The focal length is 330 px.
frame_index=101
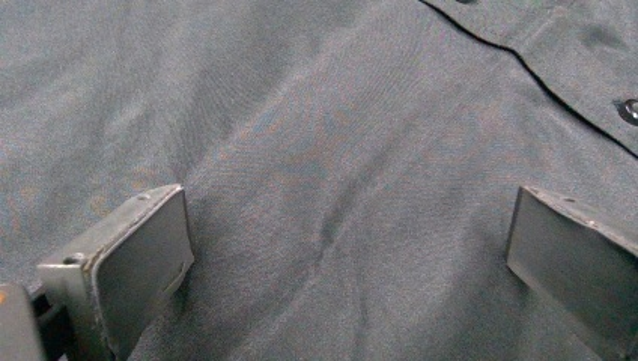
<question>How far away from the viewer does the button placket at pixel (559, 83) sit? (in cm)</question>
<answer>The button placket at pixel (559, 83) lies at roughly 12 cm from the camera.</answer>
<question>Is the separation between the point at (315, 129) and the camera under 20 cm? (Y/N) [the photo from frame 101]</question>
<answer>Y</answer>
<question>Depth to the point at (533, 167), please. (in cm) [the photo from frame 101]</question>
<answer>Looking through the camera, the point at (533, 167) is about 11 cm away.</answer>
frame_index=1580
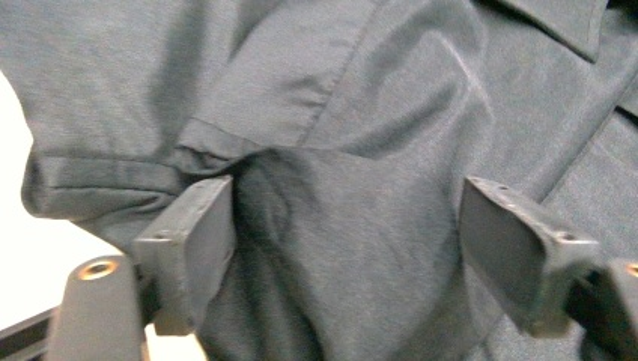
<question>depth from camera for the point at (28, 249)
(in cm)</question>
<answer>Looking through the camera, the point at (28, 249) is about 10 cm away.</answer>
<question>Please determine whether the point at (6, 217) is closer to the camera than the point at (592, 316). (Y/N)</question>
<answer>N</answer>
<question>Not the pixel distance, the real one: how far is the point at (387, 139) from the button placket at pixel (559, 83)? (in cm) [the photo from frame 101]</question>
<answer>The real-world distance between the point at (387, 139) and the button placket at pixel (559, 83) is approximately 7 cm.</answer>
